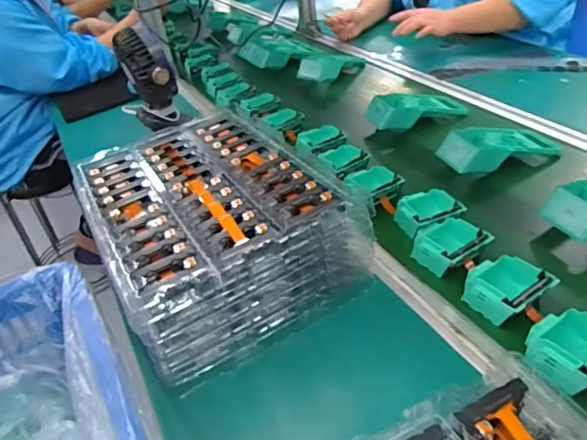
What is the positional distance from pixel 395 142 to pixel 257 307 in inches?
21.74

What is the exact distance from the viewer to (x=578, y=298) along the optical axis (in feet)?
1.988

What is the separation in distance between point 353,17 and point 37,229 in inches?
51.88

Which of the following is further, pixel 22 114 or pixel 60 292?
pixel 22 114

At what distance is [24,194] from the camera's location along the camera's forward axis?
1561 millimetres

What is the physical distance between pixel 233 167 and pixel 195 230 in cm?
13.8

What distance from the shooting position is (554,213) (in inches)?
25.84

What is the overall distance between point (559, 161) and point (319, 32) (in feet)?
2.991

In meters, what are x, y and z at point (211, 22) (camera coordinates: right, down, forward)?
(-0.283, -0.682, 1.763)

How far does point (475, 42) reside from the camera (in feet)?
4.397

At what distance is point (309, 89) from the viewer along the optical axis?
3.937ft

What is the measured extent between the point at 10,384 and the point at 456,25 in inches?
46.57

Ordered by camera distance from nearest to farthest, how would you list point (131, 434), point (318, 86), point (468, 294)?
point (131, 434)
point (468, 294)
point (318, 86)

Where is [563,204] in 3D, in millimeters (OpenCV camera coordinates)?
(349, -20, 660)

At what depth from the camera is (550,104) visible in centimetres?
110.1

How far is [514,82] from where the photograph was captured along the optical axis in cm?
113.1

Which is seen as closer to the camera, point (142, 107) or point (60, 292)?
point (60, 292)

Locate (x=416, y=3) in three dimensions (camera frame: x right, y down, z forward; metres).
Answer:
(0.346, -0.609, 1.432)

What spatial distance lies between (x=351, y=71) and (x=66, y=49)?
76.2 centimetres

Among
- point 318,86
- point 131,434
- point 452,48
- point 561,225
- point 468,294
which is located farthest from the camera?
point 452,48

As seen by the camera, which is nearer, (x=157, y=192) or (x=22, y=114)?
(x=157, y=192)

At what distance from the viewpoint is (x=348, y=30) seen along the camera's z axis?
4.755ft

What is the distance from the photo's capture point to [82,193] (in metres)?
0.703
